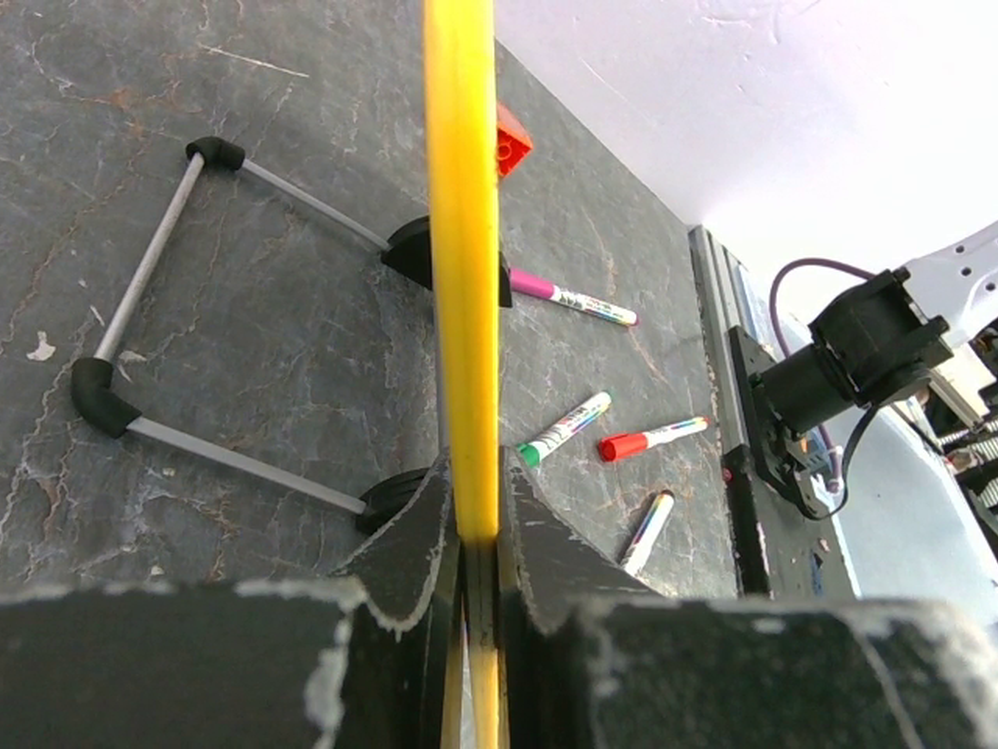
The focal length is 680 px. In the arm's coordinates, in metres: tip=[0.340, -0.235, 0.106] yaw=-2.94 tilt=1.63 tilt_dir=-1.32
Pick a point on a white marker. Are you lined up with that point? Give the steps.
White marker: pixel (647, 534)
Where the gripper would land if lowered vertically: (289, 619)
Offset right in the picture ≈ 0.180 m
Offset up in the picture ≈ 0.094 m
Picture right, in the arm's axes = (cos(yaw), sin(yaw)) = (cos(-2.94), sin(-2.94)) = (-0.980, -0.200)
Picture up, in the arm's axes = (-sin(yaw), cos(yaw)) = (0.200, -0.980)
Move = offset right * picture right + offset up * picture up = 0.180 * (-0.980, -0.200) + 0.094 * (0.200, -0.980) = (-0.158, -0.128) m
New position = tip + move = (0.340, -0.235) + (-0.158, -0.128) = (0.182, -0.363) m
Length of the move = sqrt((-0.158)^2 + (-0.128)^2) = 0.203 m
Lined up (within 0.02 m)? 0.203 >= 0.02, so no
